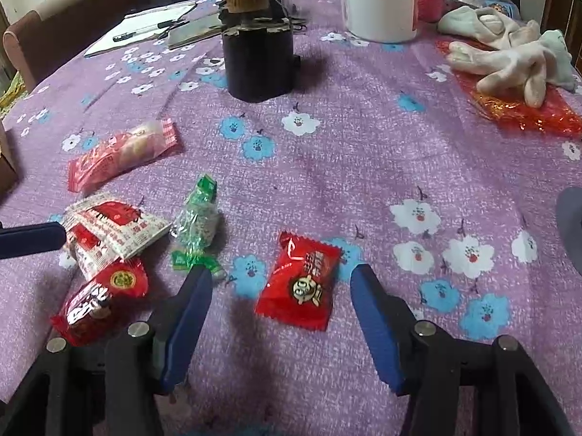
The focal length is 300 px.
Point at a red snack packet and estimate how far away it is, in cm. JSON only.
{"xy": [295, 297], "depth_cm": 11.9}
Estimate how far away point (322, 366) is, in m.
0.110
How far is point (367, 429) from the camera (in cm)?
8.9
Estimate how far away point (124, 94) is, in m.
0.285
